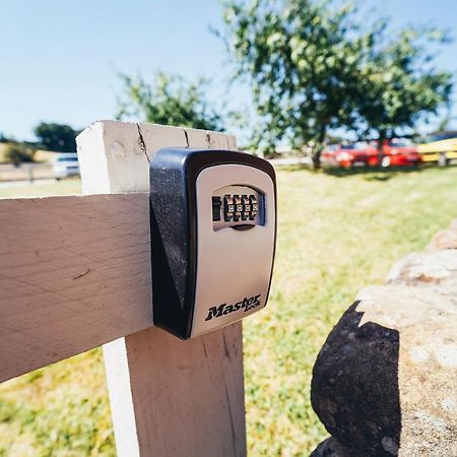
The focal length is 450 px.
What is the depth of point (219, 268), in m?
0.286
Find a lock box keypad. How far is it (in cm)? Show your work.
Location: (237, 207)
Edge pixels: (212, 208), (262, 207)
Span in the image = sqrt((262 - 212)^2 + (208 - 207)^2) = 50 px
Actual span ≈ 3.3 cm
Depth = focal length * actual span / span in the image = 450 * 3.3 / 50 = 29.7 cm
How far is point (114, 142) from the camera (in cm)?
28.5
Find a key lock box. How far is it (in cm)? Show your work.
Location: (210, 238)
Edge pixels: (202, 333), (216, 150)
Span in the image = sqrt((216 - 202)^2 + (333 - 150)^2) = 184 px
Actual span ≈ 11.6 cm
Depth = focal length * actual span / span in the image = 450 * 11.6 / 184 = 28.4 cm
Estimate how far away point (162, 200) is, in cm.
27.9
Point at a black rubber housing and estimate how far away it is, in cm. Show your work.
Location: (182, 230)
Edge pixels: (164, 327), (198, 150)
Span in the image = sqrt((198 - 164)^2 + (327 - 150)^2) = 180 px
Actual span ≈ 11.1 cm
Depth = focal length * actual span / span in the image = 450 * 11.1 / 180 = 27.8 cm
